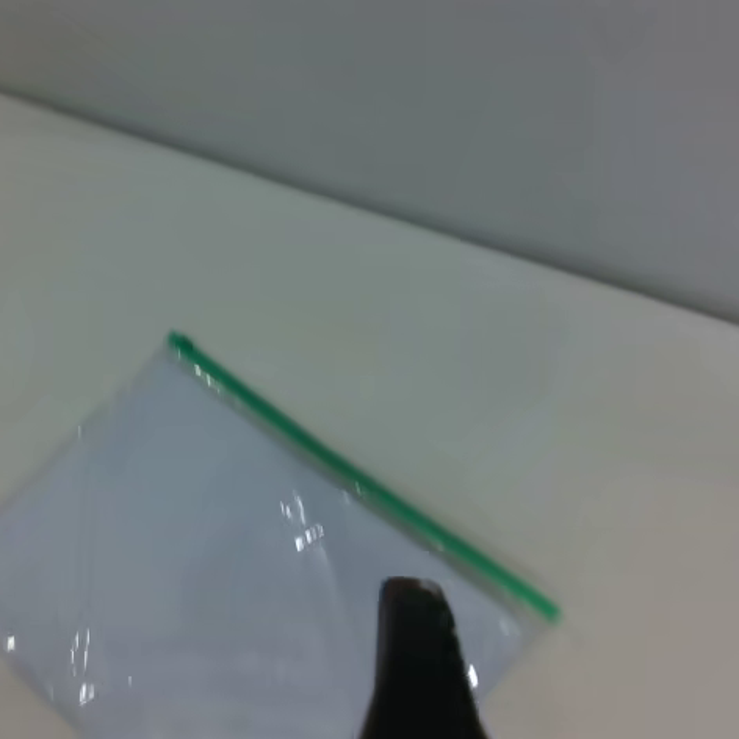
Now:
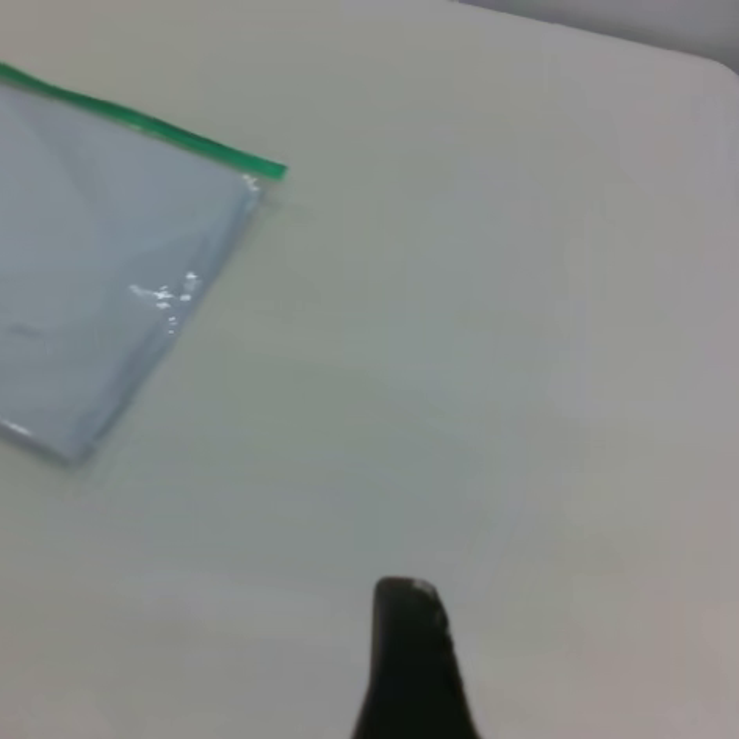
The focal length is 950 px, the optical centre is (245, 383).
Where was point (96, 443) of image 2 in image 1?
out of view
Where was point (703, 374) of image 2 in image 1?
out of view
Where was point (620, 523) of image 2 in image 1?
out of view
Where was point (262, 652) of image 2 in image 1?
out of view
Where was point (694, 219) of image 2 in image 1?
out of view
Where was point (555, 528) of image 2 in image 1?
out of view
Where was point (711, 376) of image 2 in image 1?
out of view
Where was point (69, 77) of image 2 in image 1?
[346, 438]
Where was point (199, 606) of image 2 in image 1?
out of view
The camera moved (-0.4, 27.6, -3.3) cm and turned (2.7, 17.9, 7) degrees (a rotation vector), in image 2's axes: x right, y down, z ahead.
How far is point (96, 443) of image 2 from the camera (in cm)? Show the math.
Same point in image 1: out of view, so can't triangulate
Estimated depth ~ 50.9 cm
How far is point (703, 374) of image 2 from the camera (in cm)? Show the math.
Same point in image 1: out of view, so can't triangulate
Estimated depth ~ 56.5 cm
